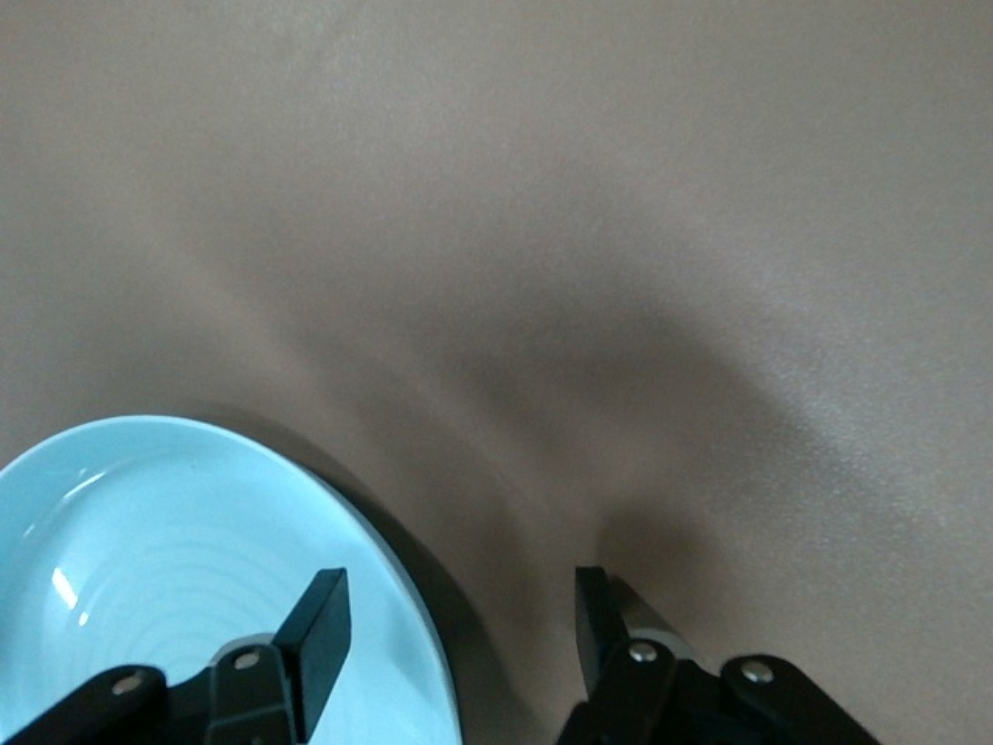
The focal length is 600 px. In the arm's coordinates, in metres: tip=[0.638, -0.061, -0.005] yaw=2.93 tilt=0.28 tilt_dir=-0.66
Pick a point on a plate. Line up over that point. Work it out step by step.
Plate: pixel (163, 539)
Spot straight below the gripper: (460, 593)
Error right in the image ≈ -0.093 m
Error up in the image ≈ 0.011 m
Image right, in the arm's axes = (cos(yaw), sin(yaw)) = (cos(2.93), sin(2.93)) = (-0.978, 0.210)
Image up, in the arm's axes = (-sin(yaw), cos(yaw)) = (-0.210, -0.978)
Move = error right * image right + error up * image up = -0.093 * (-0.978, 0.210) + 0.011 * (-0.210, -0.978) = (0.089, -0.030) m
Goal = tip + move = (0.638, -0.061) + (0.089, -0.030) = (0.727, -0.091) m
Length of the move = sqrt(0.089^2 + (-0.030)^2) = 0.094 m
Lined up already (within 0.02 m)? 0.094 >= 0.02, so no
